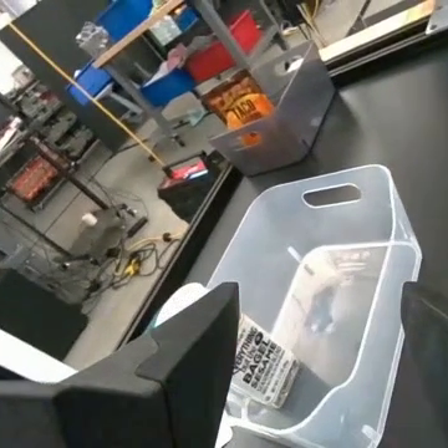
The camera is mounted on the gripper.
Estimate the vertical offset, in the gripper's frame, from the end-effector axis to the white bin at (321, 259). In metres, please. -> The gripper should go 0.107 m down.
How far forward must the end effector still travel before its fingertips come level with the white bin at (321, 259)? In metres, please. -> Still 0.260 m.
